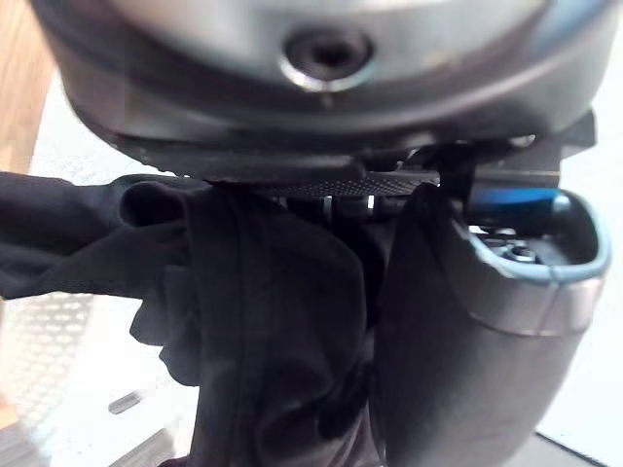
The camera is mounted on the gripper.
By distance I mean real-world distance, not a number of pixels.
As the crow flies, the spot at [402, 235] to the spot at [568, 341] is 4 cm.
The spot at [517, 236] lies at roughly 5 cm from the camera.
Measured from the camera, the farther of the spot at [549, 276] and the spot at [186, 180] is the spot at [186, 180].
The spot at [387, 442] appears at a camera distance of 7 cm.
The camera sees the spot at [402, 235] at a depth of 7 cm.
Looking through the camera, the spot at [568, 341] is about 5 cm away.
The depth of the spot at [148, 60] is 4 cm.
